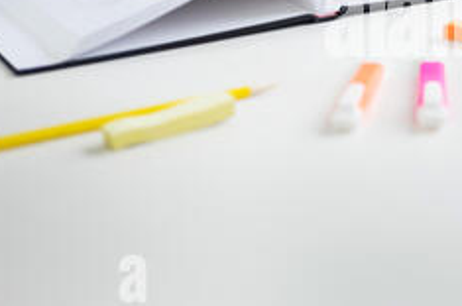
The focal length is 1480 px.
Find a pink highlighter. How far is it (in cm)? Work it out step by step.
Location: (431, 97)
Edge pixels: (429, 128), (433, 63)
Span in the image = sqrt((433 - 429)^2 + (128 - 63)^2) = 65 px
True span: about 4.2 cm
Distance from the camera = focal length * true span / span in the image = 1480 * 4.2 / 65 = 95.6 cm
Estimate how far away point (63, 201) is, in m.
0.873
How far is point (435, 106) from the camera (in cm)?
95.0
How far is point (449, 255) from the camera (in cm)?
83.5
